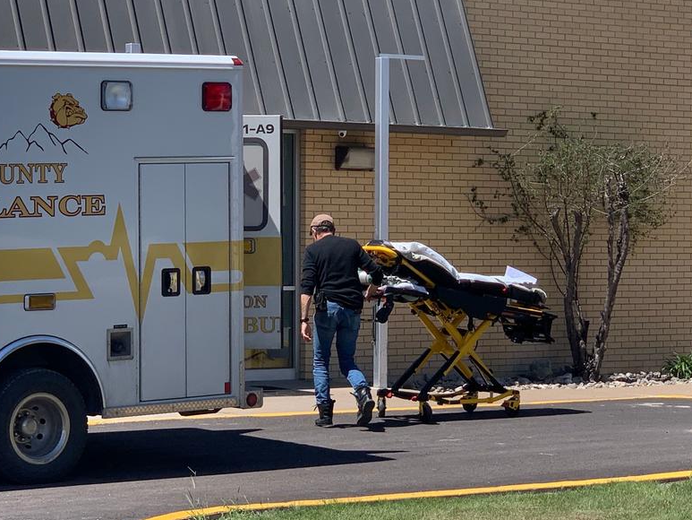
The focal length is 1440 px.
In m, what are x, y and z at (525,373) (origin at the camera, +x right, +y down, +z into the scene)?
(2.42, 1.52, 19.36)

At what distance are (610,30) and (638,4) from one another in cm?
66

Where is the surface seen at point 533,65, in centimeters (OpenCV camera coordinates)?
(254, -262, 1951)

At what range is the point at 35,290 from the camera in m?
10.3

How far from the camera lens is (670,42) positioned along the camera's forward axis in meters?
20.6

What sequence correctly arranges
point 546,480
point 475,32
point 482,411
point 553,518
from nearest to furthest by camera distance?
point 553,518 → point 546,480 → point 482,411 → point 475,32

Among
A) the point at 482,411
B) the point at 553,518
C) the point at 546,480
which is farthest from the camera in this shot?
the point at 482,411

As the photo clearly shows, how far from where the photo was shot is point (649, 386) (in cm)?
1904

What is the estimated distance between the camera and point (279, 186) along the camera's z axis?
1179 cm

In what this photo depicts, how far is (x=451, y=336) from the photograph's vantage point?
14294 mm

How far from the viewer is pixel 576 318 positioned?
19.2 metres

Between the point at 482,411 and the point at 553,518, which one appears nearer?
the point at 553,518

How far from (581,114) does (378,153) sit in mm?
5134

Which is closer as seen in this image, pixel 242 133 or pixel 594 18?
pixel 242 133

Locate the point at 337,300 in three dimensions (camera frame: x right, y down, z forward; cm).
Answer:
(-7, 37, 1315)

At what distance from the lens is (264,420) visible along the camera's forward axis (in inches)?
562

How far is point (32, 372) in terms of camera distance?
10.3 metres

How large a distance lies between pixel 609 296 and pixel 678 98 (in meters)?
3.44

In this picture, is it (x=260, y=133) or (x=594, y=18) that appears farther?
(x=594, y=18)

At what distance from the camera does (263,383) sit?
17565mm

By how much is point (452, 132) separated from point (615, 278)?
10.2 feet

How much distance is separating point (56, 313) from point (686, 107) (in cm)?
1274

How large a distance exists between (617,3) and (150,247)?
11333 millimetres
